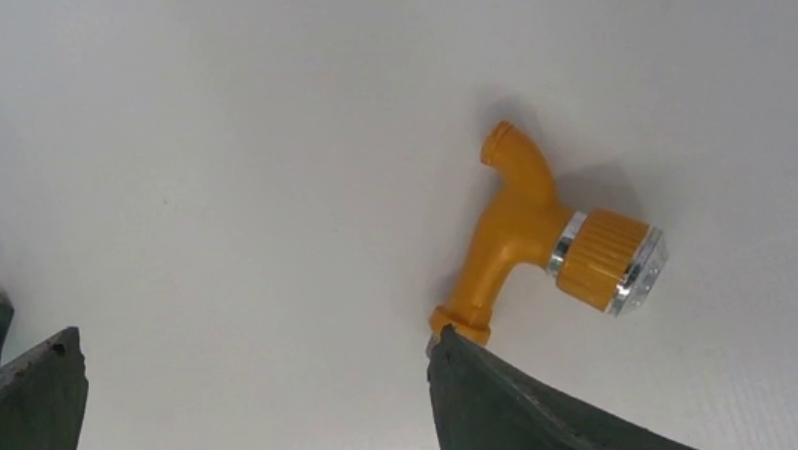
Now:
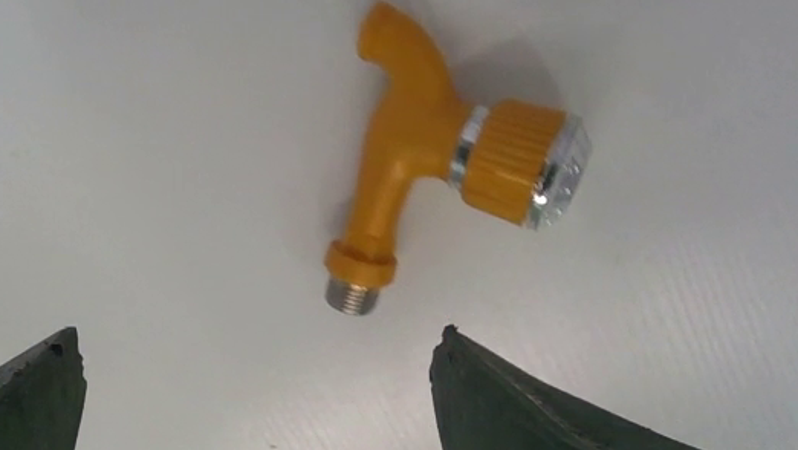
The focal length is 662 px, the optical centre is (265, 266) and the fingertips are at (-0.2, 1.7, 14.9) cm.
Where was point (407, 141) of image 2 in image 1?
[514, 232]
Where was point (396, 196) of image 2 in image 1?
[498, 276]
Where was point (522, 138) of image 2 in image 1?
[612, 241]
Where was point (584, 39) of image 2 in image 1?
[669, 169]
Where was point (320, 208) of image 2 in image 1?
[429, 279]
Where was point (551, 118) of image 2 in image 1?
[637, 228]
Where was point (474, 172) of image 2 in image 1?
[570, 263]
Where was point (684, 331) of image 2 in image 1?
[734, 418]
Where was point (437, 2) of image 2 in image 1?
[549, 124]
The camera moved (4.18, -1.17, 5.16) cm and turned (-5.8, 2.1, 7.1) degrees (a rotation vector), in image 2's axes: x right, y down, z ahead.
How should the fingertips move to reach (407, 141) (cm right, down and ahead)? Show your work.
Match in image 1: (514, 232)
Lens distortion: small
With the camera's turn undone = (514, 232) rotated by (5.8, -2.1, -7.1) degrees = (479, 136)
Parallax in x = 479 − 407 = 72 px
Pixels from centre = 479 − 265 = 214 px
Depth = (focal length × move right − pixels from centre × move ahead) ÷ parallax = (662 × 4.18 − 214 × 5.16) ÷ 72 = (2767.16 − 1104.24) ÷ 72 = 1662.92 ÷ 72 = 23.1 cm
Right of the camera = (x − centre x) × depth ÷ focal length = (407 − 265) × 23.1 ÷ 662 = 5.0 cm
Down from the camera = (y − centre y) × depth ÷ focal length = (141 − 266) × 23.1 ÷ 662 = -4.4 cm
Offset = (right, down, depth) − fingertips = (5.0, -4.4, 23.1) − (-0.2, 1.7, 14.9) = (5.2, -6.1, 8.2) cm
Between the fingers? no
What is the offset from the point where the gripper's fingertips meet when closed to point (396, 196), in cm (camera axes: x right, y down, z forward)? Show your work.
Match in image 1: (498, 276)
Lens distortion: small
With the camera's turn undone = (498, 276) rotated by (5.8, -2.1, -7.1) degrees = (468, 182)
Parallax in x = 468 − 396 = 72 px
Pixels from centre = 468 − 265 = 203 px
Depth = (focal length × move right − pixels from centre × move ahead) ÷ parallax = (662 × 4.18 − 203 × 5.16) ÷ 72 = (2767.16 − 1047.48) ÷ 72 = 1719.68 ÷ 72 = 23.9 cm
Right of the camera = (x − centre x) × depth ÷ focal length = (396 − 265) × 23.9 ÷ 662 = 4.7 cm
Down from the camera = (y − centre y) × depth ÷ focal length = (196 − 266) × 23.9 ÷ 662 = -2.5 cm
Offset = (right, down, depth) − fingertips = (4.7, -2.5, 23.9) − (-0.2, 1.7, 14.9) = (4.9, -4.2, 9.0) cm
Between the fingers? no
